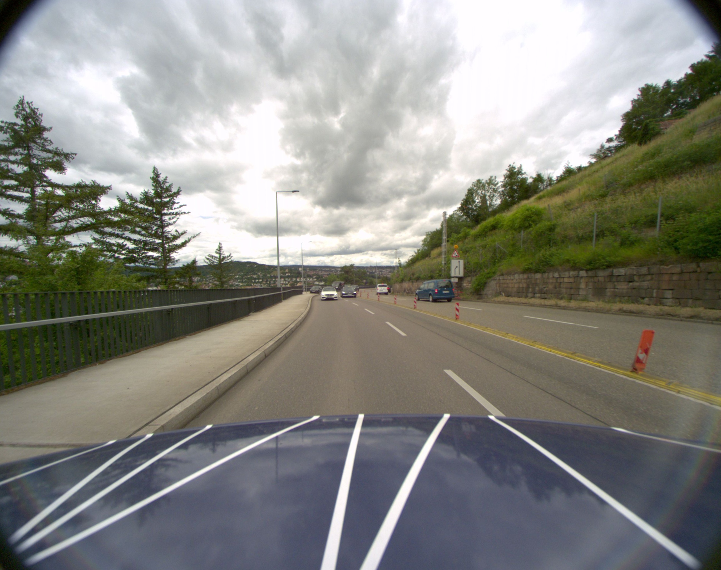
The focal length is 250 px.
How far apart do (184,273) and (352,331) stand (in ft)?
57.6

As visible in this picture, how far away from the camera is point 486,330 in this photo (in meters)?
8.91

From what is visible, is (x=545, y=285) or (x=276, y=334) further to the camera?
(x=545, y=285)

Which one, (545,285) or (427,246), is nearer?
(545,285)

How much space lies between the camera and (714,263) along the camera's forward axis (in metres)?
7.65

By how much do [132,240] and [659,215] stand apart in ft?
89.7

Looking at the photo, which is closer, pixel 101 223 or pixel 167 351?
pixel 167 351

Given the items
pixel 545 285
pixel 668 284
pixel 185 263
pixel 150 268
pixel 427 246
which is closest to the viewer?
pixel 668 284

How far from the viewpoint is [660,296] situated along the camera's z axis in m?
9.02

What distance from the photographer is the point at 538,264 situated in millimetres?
14602

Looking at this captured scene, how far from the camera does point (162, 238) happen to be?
17.6 meters

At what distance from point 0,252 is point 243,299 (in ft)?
31.4

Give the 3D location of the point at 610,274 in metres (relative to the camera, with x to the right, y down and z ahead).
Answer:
(10.49, -0.55, 10.70)

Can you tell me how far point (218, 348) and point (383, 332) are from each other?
17.0ft

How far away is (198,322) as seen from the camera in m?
7.76

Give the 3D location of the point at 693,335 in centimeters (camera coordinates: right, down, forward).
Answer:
(910, 131, 696)

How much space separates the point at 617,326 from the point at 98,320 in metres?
14.1

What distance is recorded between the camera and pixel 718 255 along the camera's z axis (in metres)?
7.58

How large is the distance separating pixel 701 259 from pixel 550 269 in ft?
19.7

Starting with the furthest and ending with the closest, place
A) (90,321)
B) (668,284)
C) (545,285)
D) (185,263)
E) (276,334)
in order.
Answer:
(185,263) > (545,285) > (668,284) > (276,334) > (90,321)

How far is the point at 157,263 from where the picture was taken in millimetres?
17828

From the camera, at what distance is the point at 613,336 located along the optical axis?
725 centimetres

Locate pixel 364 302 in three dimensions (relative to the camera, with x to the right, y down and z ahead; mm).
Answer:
(279, 1376, 23885)
